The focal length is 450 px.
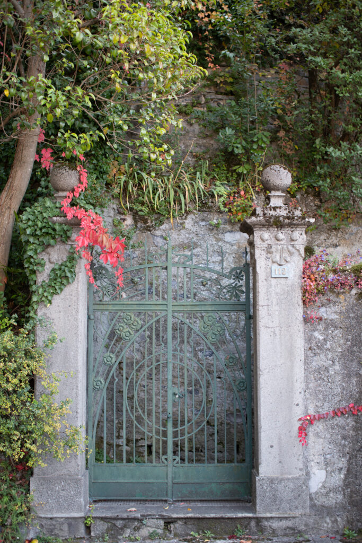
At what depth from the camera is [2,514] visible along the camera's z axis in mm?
3799

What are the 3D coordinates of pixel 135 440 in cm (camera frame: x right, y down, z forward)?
(-53, 200, 527)

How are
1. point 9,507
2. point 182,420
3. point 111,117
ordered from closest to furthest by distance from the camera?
1. point 9,507
2. point 111,117
3. point 182,420

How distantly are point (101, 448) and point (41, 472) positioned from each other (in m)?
1.41

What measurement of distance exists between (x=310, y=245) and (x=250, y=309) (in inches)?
101

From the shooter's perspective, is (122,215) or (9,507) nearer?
(9,507)

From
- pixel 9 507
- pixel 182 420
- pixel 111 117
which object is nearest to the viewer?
pixel 9 507

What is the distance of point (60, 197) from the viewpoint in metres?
4.19

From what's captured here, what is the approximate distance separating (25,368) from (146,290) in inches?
51.4

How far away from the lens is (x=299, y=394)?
13.4 ft

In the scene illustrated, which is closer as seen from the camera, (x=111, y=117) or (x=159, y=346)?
(x=111, y=117)

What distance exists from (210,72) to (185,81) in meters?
1.71

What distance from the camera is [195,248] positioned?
609cm

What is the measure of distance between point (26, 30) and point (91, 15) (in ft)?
2.36

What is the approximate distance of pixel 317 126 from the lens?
21.9 feet

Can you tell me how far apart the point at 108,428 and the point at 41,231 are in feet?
8.42

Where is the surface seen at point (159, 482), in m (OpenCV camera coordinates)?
(-0.21, 2.03, 4.28)

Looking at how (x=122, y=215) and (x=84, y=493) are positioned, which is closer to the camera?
(x=84, y=493)

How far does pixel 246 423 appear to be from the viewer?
463 cm

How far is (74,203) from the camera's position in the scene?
15.0 feet

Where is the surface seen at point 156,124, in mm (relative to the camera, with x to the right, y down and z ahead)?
(-292, -1762, 5340)

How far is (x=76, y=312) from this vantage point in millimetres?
4086

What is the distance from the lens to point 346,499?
4.03 metres
